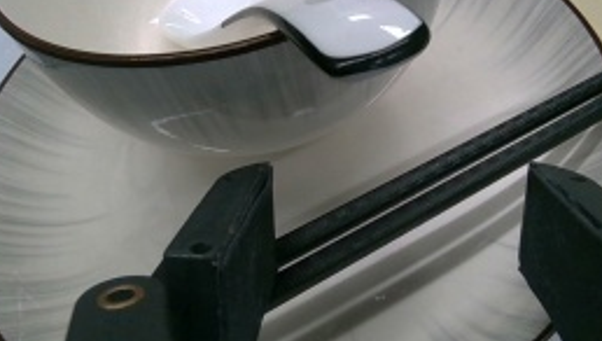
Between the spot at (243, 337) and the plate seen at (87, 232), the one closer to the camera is the spot at (243, 337).
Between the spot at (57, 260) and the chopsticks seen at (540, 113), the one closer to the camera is the chopsticks seen at (540, 113).
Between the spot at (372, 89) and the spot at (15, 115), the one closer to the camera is the spot at (372, 89).
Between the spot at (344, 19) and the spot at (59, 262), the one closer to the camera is the spot at (344, 19).
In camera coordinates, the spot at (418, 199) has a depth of 3.6 inches.
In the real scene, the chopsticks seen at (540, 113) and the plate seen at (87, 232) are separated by 5.0 inches, point to point.
